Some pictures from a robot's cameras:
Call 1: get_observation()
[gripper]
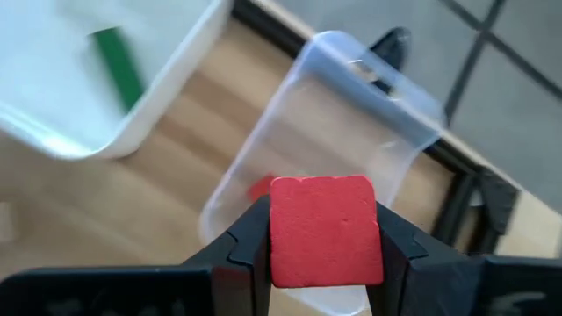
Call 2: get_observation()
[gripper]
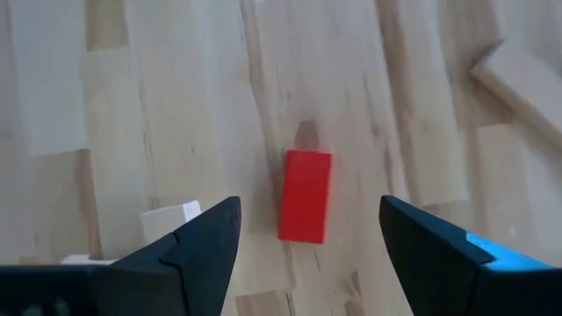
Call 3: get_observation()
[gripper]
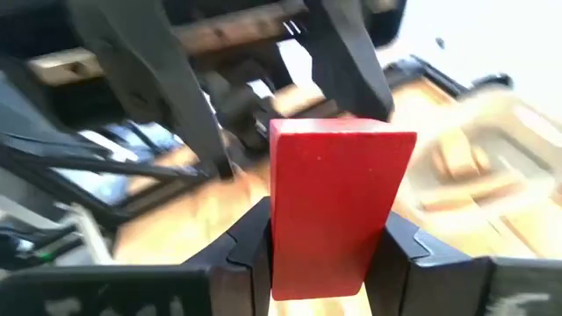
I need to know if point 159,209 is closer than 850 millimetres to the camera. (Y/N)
Y
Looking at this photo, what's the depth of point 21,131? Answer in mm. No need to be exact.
about 481 millimetres
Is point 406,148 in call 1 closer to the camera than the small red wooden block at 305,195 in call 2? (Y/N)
N
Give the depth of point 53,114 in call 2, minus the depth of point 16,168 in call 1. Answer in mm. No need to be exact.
-31 millimetres
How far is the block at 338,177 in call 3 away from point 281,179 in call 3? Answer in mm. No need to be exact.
about 14 millimetres
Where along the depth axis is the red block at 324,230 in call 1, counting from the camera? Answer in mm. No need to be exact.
about 80 millimetres
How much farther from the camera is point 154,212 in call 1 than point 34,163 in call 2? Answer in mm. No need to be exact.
58 millimetres
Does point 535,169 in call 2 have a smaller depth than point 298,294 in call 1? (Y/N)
Y
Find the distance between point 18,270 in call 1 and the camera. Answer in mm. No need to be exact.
about 224 millimetres
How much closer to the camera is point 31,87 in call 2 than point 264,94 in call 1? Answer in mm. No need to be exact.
96 millimetres
